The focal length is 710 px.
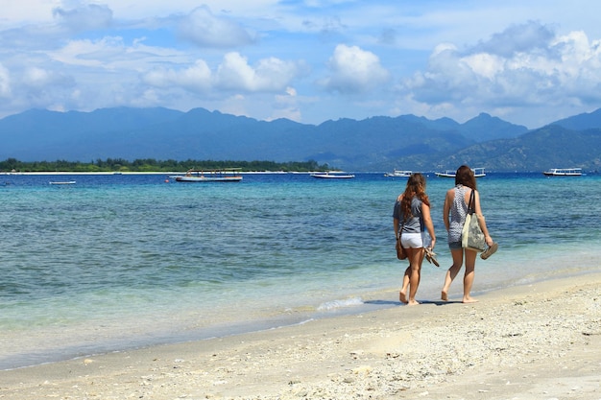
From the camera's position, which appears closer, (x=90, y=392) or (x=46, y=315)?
(x=90, y=392)

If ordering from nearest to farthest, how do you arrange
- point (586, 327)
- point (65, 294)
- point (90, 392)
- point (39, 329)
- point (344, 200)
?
point (90, 392) → point (586, 327) → point (39, 329) → point (65, 294) → point (344, 200)

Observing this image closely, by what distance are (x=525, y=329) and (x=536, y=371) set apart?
2.38 metres

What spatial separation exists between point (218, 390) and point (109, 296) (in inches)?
344

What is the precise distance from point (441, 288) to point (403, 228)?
3.60 metres

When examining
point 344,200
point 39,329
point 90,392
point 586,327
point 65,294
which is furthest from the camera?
point 344,200

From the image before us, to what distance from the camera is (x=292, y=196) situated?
243ft

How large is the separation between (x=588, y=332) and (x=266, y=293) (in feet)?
26.4

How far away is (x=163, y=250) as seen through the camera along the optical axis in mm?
24453

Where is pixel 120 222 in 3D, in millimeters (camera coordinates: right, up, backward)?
(-9771, -1199, -38312)

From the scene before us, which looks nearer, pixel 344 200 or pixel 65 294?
pixel 65 294

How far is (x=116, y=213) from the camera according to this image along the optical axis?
4578cm

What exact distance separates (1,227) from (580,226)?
28061 mm

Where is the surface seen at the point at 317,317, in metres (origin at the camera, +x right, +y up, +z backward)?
(0.30, -2.12, -12.69)

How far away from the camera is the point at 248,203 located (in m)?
58.6

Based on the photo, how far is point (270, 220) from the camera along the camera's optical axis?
3866 cm

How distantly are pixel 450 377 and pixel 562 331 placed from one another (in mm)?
2803

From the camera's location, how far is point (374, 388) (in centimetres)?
695

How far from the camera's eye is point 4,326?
40.6 ft

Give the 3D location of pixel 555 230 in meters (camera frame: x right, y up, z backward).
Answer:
(11.45, -1.38, -31.72)

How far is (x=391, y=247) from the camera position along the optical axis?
24406 mm

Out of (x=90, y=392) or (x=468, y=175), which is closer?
(x=90, y=392)

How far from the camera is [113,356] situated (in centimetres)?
995
